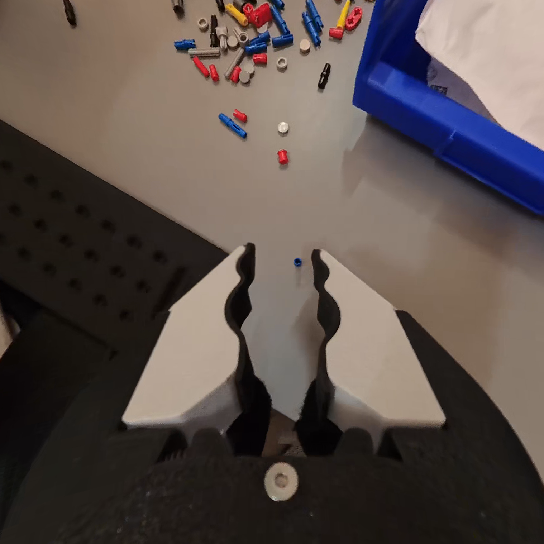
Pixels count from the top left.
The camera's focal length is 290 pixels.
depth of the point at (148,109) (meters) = 0.232
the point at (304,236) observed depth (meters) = 0.216
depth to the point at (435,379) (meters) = 0.068
